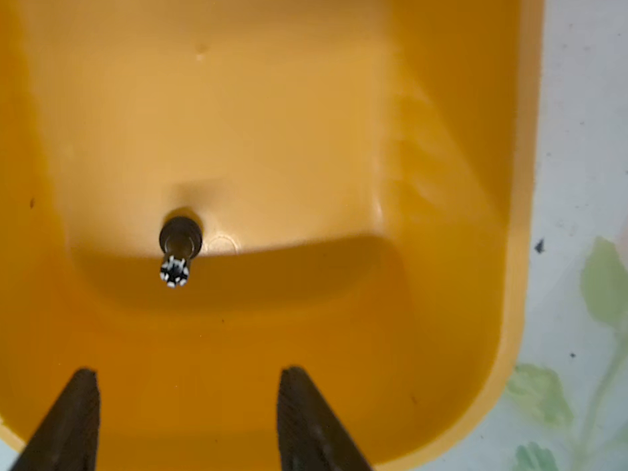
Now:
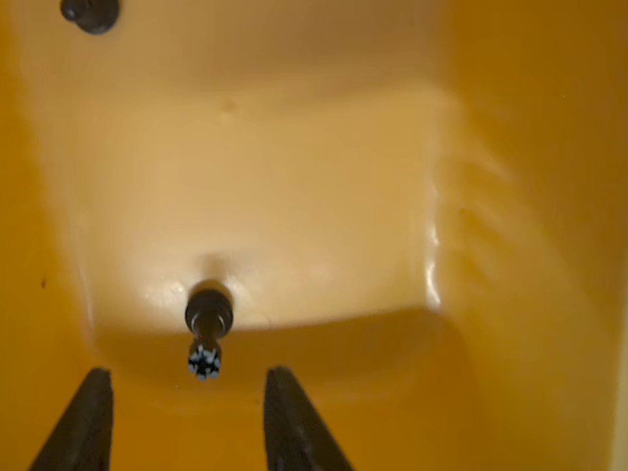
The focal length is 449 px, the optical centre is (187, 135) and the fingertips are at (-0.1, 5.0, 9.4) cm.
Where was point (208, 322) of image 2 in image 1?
[179, 242]
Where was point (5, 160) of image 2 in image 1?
[1, 86]
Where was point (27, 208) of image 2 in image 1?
[21, 135]
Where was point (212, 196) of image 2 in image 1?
[186, 129]
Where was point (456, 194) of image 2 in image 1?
[397, 129]
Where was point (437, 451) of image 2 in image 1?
[377, 353]
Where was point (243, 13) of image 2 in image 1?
out of view
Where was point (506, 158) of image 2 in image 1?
[435, 95]
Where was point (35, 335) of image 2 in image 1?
[24, 245]
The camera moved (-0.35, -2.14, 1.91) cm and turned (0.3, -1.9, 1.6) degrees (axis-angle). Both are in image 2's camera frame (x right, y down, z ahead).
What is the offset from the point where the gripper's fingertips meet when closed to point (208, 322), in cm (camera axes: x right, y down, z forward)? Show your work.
Same point in image 1: (179, 242)
Lens distortion: small
Corrected for the turn = (179, 242) rotated by (-0.3, 1.9, -1.6) degrees = (197, 244)
Disparity in y = 244 - 322 = -78 px
Pixels from centre = 244 - 135 = 109 px
Depth = (focal length * move down - pixels from centre * move ahead) / disparity = (449 * (-2.14) - 109 * 1.91) / (-78) = (-960.86 - 208.19) / (-78) = -1169.05 / (-78) = 15.0 cm
Right of the camera ~ 0.7 cm
Down from the camera ~ 5.8 cm
From the fingertips = (right, down, depth) - fingertips = (0.7, 5.8, 15.0) - (-0.1, 5.0, 9.4) = (0.8, 0.8, 5.6) cm
Between the fingers? no
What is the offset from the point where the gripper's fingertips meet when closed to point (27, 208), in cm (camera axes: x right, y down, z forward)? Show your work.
Same point in image 1: (21, 135)
Lens distortion: small
Corrected for the turn = (21, 135) rotated by (-0.3, 1.9, -1.6) degrees = (38, 142)
Disparity in y = 142 - 208 = -66 px
Pixels from centre = 142 - 135 = 7 px
Depth = (focal length * move down - pixels from centre * move ahead) / disparity = (449 * (-2.14) - 7 * 1.91) / (-66) = (-960.86 - 13.37) / (-66) = -974.23 / (-66) = 14.8 cm
Right of the camera ~ -5.3 cm
Down from the camera ~ 2.2 cm
From the fingertips = (right, down, depth) - fingertips = (-5.3, 2.2, 14.8) - (-0.1, 5.0, 9.4) = (-5.2, -2.8, 5.4) cm
Between the fingers? no
